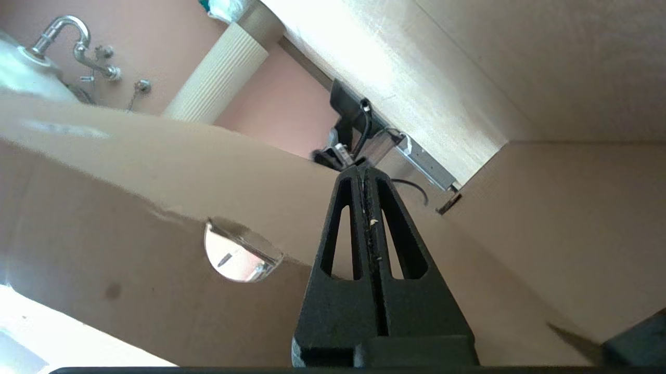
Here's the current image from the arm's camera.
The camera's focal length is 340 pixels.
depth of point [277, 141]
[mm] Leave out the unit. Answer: 1534
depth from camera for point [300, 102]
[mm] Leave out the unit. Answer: 1498
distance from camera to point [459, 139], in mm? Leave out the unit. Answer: 599
